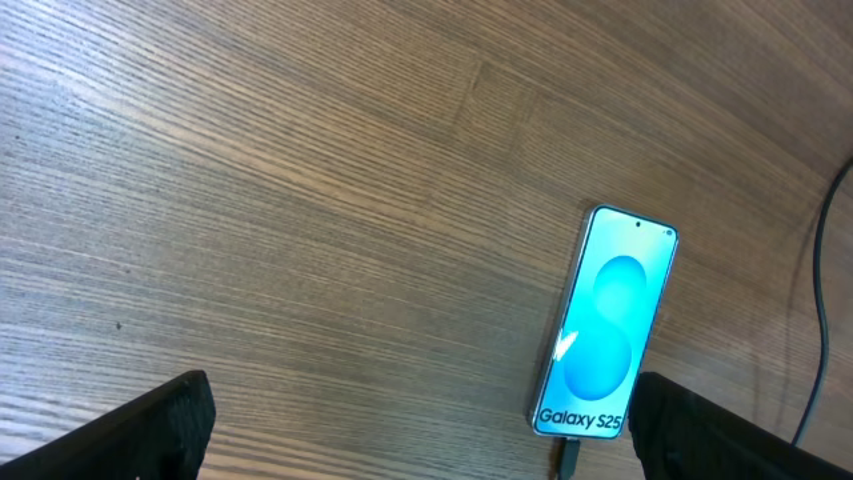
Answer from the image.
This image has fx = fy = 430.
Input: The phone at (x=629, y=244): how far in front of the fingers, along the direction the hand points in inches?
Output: 6.6
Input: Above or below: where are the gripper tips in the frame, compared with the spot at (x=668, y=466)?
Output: above
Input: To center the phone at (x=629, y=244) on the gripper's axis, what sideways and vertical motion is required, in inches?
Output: right: 4.9, down: 1.8
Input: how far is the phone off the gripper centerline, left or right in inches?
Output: right: 4.9
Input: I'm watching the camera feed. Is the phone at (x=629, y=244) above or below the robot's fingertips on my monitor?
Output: above
